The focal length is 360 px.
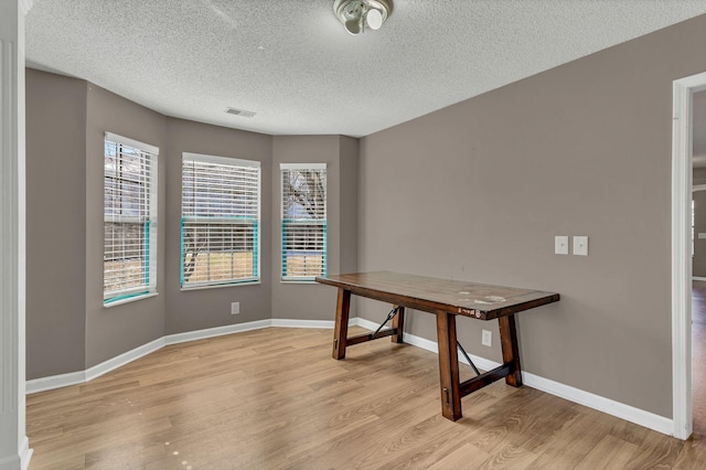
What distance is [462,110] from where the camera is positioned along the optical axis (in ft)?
10.7

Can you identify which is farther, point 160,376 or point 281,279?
point 281,279

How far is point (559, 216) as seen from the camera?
2.60 m

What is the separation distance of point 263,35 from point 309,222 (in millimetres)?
2469

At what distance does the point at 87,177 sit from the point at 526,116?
3499 millimetres

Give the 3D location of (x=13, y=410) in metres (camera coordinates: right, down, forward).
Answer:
(-1.61, 0.84, 1.72)

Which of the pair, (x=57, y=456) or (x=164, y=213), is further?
(x=164, y=213)

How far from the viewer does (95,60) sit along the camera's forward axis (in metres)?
2.51

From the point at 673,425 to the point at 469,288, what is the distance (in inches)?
54.6

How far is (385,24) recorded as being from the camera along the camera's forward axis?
6.78ft

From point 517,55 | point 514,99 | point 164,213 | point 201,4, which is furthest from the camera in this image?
point 164,213

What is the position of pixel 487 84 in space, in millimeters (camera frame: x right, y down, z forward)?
(1075, -1208, 2900)

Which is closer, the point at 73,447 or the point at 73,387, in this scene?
the point at 73,447

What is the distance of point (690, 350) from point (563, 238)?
919 millimetres

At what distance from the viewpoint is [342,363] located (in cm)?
325

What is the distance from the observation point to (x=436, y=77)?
9.10ft

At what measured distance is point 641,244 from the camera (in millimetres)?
2215

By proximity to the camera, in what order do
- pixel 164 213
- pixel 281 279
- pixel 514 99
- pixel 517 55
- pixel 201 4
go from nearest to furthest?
1. pixel 201 4
2. pixel 517 55
3. pixel 514 99
4. pixel 164 213
5. pixel 281 279

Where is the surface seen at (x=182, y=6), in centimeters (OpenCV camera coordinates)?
(-89, -120, 190)

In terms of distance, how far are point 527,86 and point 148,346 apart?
4.10 m

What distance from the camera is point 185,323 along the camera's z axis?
3.90 m

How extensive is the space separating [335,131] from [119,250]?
8.37 ft

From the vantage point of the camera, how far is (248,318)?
430 cm
